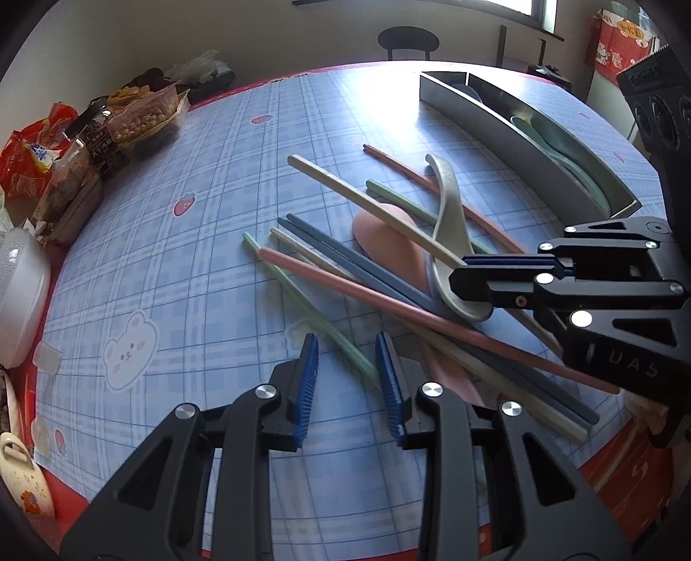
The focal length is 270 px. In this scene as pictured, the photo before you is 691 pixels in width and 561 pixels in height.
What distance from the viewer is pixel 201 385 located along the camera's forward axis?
0.406 feet

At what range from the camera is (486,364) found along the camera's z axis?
11.0 cm

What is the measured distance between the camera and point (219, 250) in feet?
0.567

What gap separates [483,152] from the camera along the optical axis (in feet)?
0.684

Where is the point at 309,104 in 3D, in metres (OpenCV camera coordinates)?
(-0.047, -0.225, 0.293)

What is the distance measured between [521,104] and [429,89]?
11.3cm

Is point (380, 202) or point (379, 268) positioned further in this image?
point (380, 202)

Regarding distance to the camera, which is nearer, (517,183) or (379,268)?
(379,268)

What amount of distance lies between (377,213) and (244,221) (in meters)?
0.104

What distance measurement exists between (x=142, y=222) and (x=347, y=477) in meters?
0.276

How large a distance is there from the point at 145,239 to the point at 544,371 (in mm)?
311

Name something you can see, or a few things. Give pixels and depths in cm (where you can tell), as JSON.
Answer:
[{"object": "green chopstick", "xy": [302, 302], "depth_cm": 14.6}, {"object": "black stool", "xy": [408, 41]}, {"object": "blue checked tablecloth", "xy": [181, 268], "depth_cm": 16.9}]

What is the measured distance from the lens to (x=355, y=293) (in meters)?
0.130

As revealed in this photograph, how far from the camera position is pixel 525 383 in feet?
0.329

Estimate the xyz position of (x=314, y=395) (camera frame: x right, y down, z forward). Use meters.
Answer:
(-0.015, 0.057, 0.119)

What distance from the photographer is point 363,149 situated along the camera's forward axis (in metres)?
0.219

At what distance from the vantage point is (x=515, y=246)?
14.6 cm

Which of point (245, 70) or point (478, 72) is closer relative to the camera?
point (478, 72)
